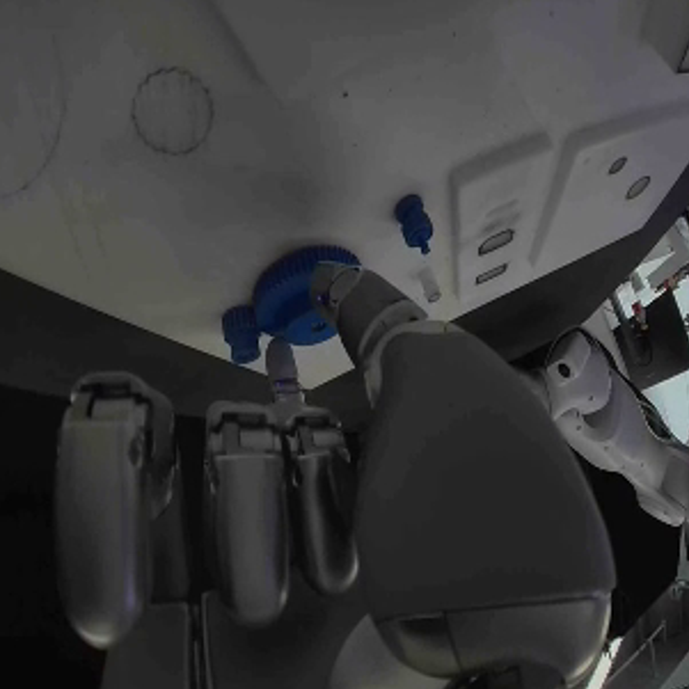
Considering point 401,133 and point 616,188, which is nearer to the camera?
point 401,133

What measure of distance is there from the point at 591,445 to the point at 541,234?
31.0cm

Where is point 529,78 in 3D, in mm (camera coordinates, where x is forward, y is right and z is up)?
(88, 69, 82)

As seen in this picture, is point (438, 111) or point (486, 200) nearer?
point (438, 111)

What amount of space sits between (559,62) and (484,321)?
0.26 meters

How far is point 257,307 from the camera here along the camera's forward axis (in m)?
0.15

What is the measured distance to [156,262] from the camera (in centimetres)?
11.3

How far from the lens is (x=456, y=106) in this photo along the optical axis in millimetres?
96

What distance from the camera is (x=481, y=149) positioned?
116 mm

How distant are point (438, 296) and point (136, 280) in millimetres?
166

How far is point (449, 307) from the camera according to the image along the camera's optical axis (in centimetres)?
25.2

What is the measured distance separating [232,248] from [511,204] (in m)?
0.14

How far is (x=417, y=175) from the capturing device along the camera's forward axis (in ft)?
0.40

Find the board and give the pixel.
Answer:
[275,10]

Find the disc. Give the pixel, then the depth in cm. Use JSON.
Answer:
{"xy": [294, 294], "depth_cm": 14.2}

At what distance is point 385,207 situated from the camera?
133 millimetres

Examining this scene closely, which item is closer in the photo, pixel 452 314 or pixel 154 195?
pixel 154 195

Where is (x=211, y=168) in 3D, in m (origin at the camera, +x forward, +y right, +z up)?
(0.091, -0.044, 0.047)

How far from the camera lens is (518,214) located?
149 millimetres
